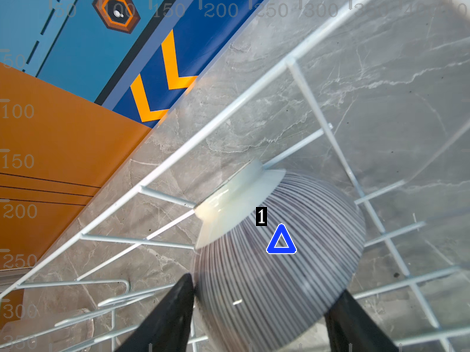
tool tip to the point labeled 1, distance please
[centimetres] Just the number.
3.0
